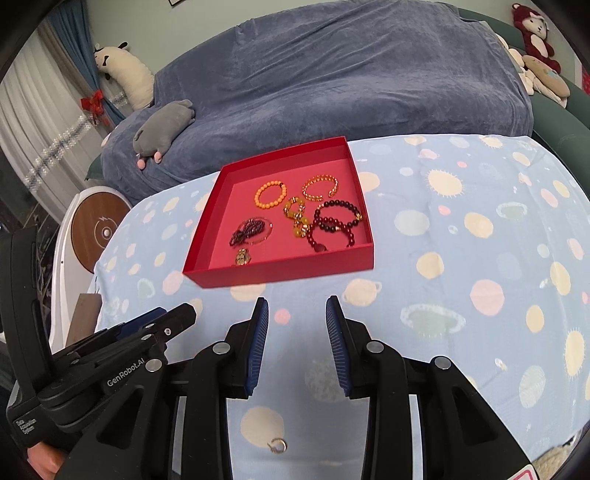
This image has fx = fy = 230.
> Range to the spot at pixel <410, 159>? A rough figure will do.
35 cm.
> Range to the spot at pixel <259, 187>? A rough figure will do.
42 cm.
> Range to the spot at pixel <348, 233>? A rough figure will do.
28 cm.
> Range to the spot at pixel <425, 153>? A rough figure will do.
35 cm.
